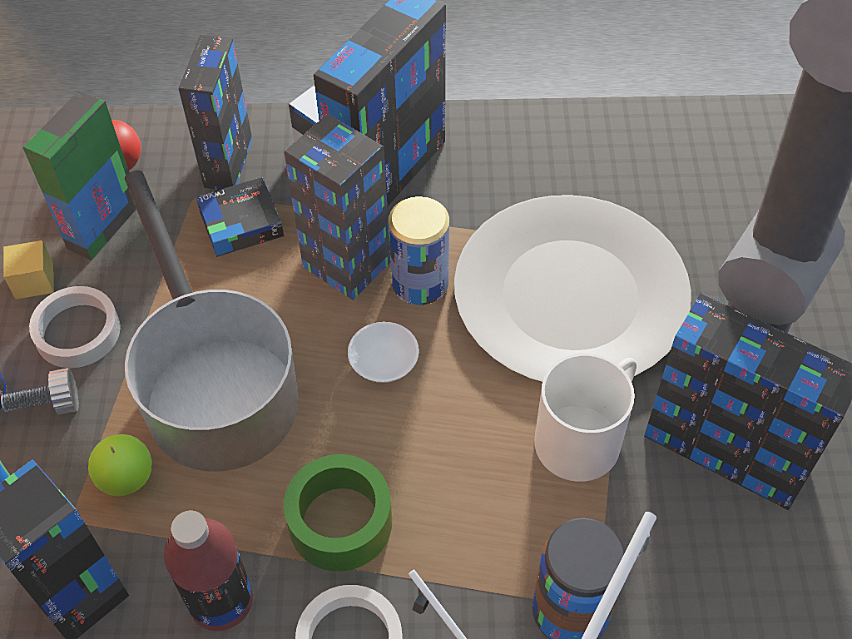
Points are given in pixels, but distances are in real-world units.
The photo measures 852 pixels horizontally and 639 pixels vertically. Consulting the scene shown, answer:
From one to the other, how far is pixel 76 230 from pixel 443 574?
57.8 cm

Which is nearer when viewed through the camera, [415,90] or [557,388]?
[557,388]

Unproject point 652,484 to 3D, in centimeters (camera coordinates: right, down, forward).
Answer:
(23.6, 17.2, 119.2)

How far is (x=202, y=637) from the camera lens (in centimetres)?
110.6

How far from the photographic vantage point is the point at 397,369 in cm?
126.8

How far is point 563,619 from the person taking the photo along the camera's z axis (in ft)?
3.404

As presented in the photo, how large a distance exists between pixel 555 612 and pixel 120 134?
78.0cm

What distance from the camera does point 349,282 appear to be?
1299 millimetres

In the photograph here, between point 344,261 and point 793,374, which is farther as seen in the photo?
point 344,261

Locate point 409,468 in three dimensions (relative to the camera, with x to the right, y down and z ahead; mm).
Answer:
(-17, 157, 1204)

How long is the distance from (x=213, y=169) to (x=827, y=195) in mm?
732

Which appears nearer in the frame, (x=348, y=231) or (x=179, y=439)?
(x=179, y=439)

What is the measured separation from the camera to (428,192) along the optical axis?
4.652 ft

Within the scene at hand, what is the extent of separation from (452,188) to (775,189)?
19.60 inches

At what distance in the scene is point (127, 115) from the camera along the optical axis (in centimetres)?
149.7

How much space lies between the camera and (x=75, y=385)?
4.112 feet

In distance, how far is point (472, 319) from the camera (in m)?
1.288
